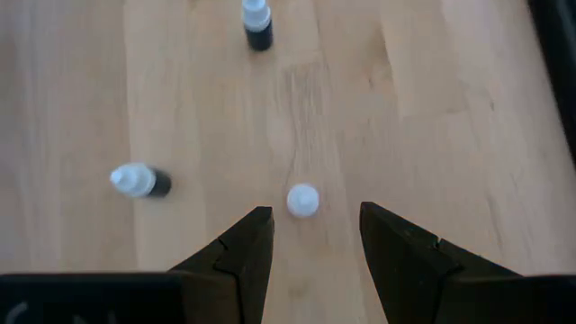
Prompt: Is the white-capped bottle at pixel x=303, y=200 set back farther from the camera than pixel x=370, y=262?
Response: Yes.

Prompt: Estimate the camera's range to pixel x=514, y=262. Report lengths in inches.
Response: About 7.2 in.

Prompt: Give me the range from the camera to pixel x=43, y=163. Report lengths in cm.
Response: About 19.3 cm.

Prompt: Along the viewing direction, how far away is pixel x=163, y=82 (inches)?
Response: About 8.0 in.

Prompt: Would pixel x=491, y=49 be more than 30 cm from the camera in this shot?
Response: No.

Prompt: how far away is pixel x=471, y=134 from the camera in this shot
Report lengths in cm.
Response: About 19.7 cm.

